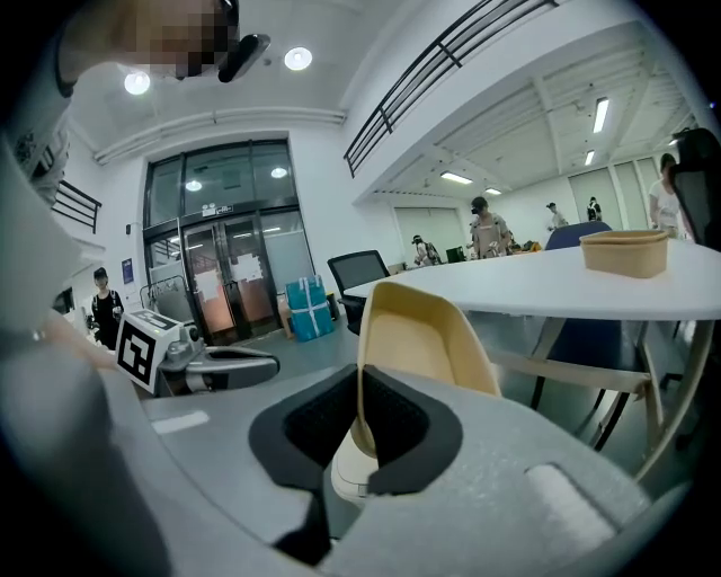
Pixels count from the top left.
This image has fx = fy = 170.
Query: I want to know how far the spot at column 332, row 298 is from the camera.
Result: 10.1 ft
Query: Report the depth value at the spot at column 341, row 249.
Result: 11.5 ft
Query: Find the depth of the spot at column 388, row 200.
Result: 13.2 ft
